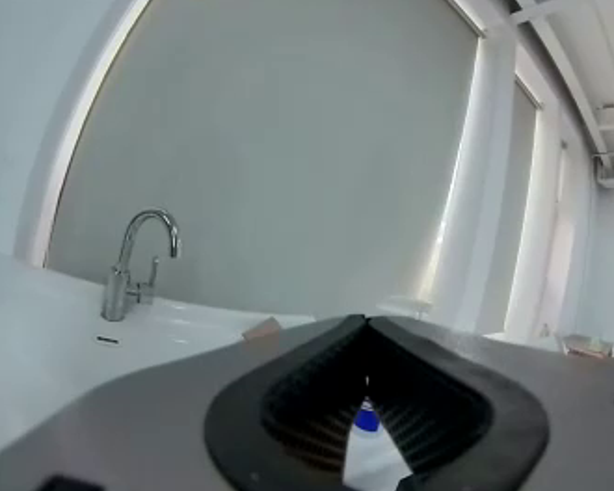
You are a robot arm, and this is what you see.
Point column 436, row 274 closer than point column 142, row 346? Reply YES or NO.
NO

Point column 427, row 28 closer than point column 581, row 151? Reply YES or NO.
YES

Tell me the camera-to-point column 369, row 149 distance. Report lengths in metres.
1.06

